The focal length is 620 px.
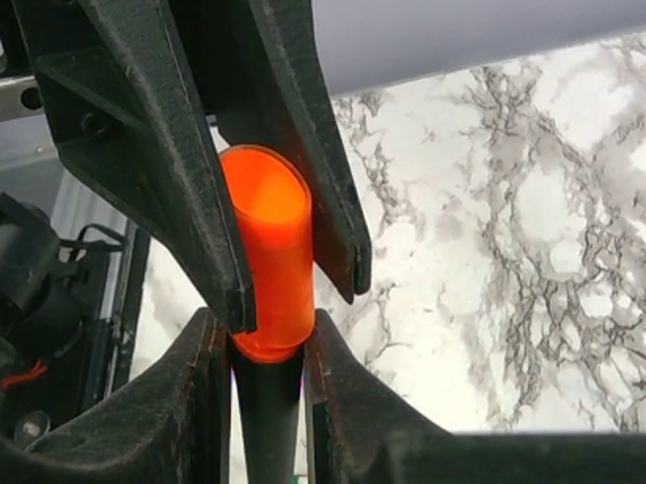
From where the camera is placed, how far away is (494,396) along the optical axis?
41.9 centimetres

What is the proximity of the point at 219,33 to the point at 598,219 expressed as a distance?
430mm

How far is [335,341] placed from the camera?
0.116 m

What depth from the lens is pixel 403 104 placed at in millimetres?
624

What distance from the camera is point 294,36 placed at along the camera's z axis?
0.108 m

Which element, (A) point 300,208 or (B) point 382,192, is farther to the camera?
(B) point 382,192

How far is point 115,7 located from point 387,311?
399mm

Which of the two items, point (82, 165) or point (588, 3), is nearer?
point (82, 165)

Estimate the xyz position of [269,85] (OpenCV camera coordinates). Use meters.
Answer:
(-0.010, -0.028, 0.110)

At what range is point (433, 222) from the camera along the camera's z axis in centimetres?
52.2

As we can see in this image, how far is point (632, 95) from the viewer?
56.3 centimetres

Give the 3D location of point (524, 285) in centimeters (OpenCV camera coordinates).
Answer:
(15.0, 3.2, 46.7)

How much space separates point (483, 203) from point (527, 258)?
0.066m

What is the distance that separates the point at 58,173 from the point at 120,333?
256 mm

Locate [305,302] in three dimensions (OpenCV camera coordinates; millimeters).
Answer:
(-3, 12, 118)

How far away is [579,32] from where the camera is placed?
0.669 metres

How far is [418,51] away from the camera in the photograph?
2.200 feet

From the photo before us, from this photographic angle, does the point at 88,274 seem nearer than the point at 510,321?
No

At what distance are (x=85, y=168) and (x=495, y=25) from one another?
606 millimetres

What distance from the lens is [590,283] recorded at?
1.492 feet

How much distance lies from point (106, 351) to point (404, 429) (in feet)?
1.568

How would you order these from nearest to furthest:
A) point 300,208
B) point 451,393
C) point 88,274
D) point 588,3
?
point 300,208, point 451,393, point 88,274, point 588,3

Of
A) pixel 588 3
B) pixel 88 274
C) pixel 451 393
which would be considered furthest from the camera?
pixel 588 3
